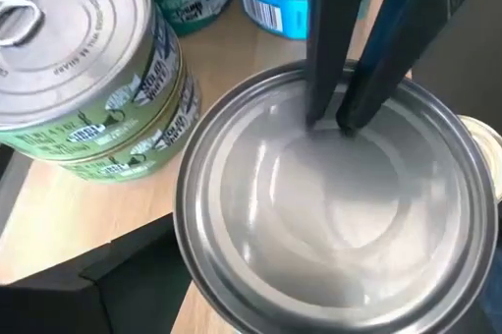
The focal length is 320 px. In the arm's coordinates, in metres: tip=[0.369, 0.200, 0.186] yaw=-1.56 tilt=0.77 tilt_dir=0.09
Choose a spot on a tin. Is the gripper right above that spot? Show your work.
Tin: pixel (335, 196)
Where the gripper would land: (327, 216)
Offset right in the image: about 0.003 m
Offset up in the image: about 0.003 m
Image right, in the arm's axes = (cos(yaw), sin(yaw)) = (cos(-1.56), sin(-1.56)) = (0.011, -1.000)
Image up, in the arm's axes = (-sin(yaw), cos(yaw)) = (1.000, 0.011)
Move = offset right * image right + offset up * image up = 0.003 * (0.011, -1.000) + 0.003 * (1.000, 0.011) = (0.003, -0.003) m
New position = tip + move = (0.369, 0.200) + (0.003, -0.003) = (0.372, 0.197) m
Length of the move = sqrt(0.003^2 + (-0.003)^2) = 0.004 m
Lined up (within 0.02 m)? 0.004 < 0.02, so yes
